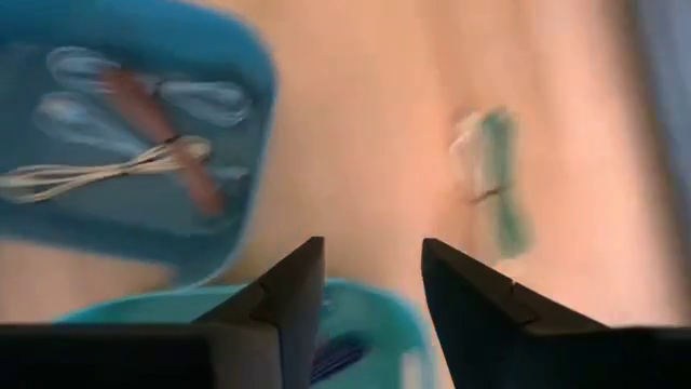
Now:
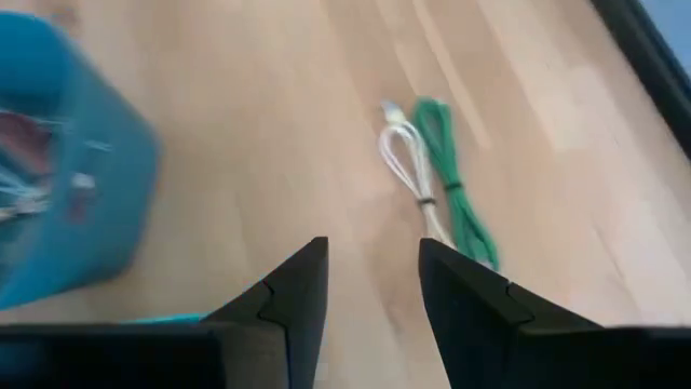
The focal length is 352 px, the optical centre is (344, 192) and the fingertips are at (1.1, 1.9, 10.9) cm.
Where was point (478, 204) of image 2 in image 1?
[525, 202]
